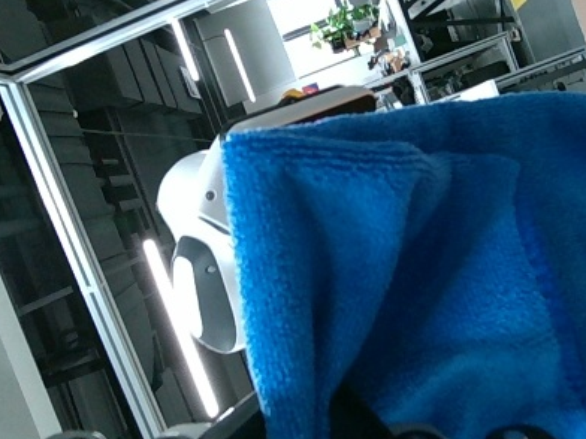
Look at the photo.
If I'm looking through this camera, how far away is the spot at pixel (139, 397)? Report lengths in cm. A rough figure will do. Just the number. 132
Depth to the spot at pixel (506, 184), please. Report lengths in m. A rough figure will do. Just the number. 0.15
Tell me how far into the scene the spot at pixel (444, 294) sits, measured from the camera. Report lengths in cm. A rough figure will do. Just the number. 15
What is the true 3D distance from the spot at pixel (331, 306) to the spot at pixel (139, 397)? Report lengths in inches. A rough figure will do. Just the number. 51
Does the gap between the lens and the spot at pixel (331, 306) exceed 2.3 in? Yes.
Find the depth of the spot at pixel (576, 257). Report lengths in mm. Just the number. 148
